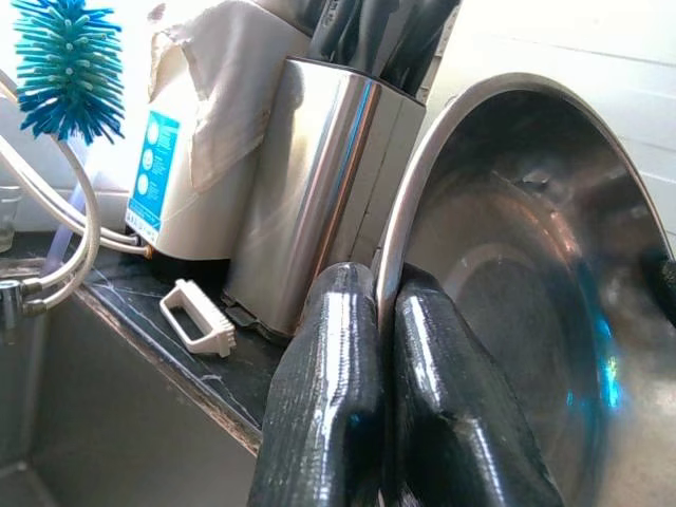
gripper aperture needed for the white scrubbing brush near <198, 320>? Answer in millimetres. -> 35 mm
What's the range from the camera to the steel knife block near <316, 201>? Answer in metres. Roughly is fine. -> 0.34 m
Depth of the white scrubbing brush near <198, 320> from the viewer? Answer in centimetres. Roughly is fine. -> 33 cm
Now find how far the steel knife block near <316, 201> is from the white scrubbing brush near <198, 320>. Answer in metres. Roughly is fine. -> 0.13 m
